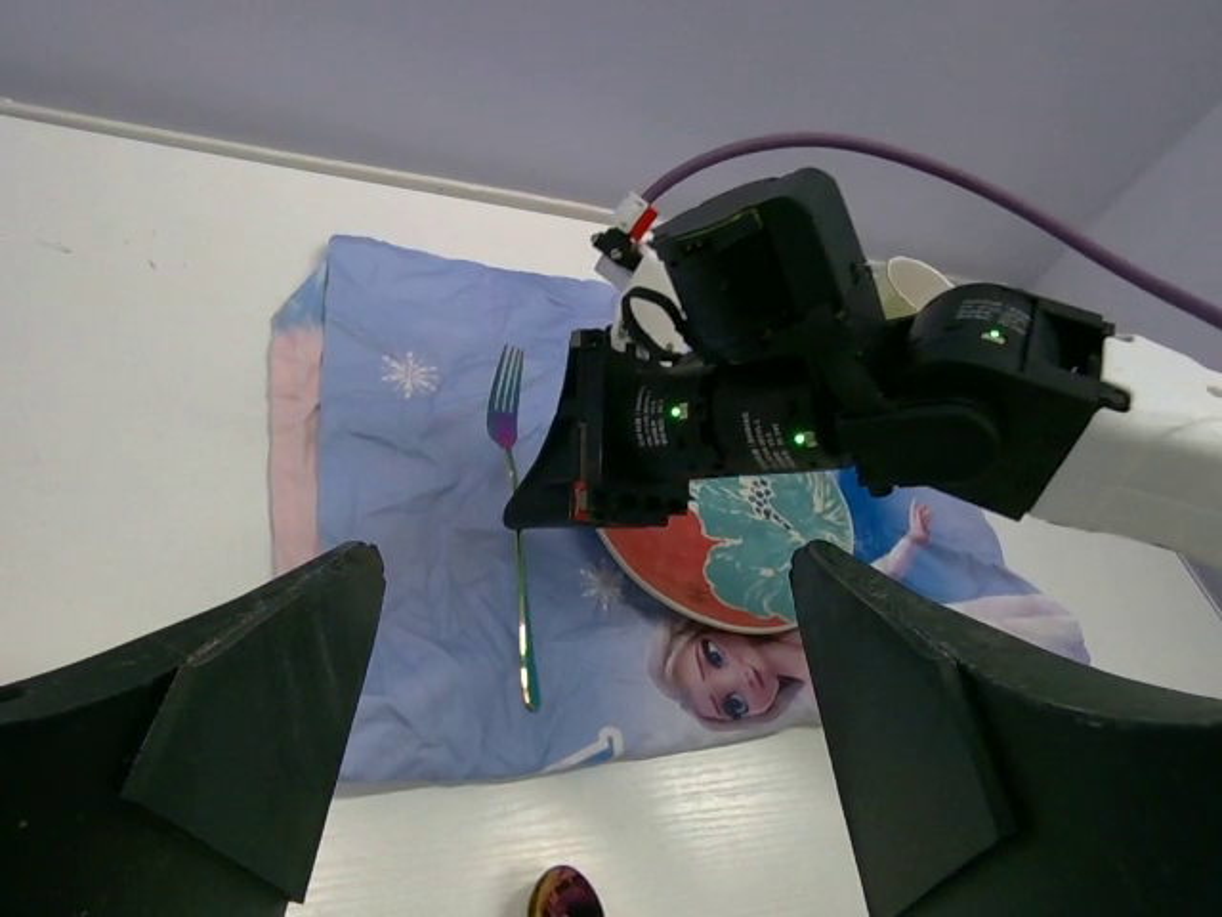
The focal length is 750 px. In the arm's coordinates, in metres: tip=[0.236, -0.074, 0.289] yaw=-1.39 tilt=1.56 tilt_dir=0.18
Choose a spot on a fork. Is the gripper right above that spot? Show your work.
Fork: at (506, 407)
Where the gripper would land: (409, 847)
Offset right in the image ≈ 0.020 m
Offset up in the image ≈ 0.276 m
Image right, in the arm's axes = (cos(yaw), sin(yaw)) = (cos(-1.39), sin(-1.39)) = (0.180, -0.984)
Image up, in the arm's axes = (-sin(yaw), cos(yaw)) = (0.984, 0.180)
Move = offset right × image right + offset up × image up = 0.020 × (0.180, -0.984) + 0.276 × (0.984, 0.180) = (0.275, 0.030) m
New position = tip + move = (0.236, -0.074) + (0.275, 0.030) = (0.511, -0.044) m
Distance to move = √(0.275² + 0.030²) = 0.277 m
Lined up (within 0.02 m)? 0.277 ≥ 0.02, so no
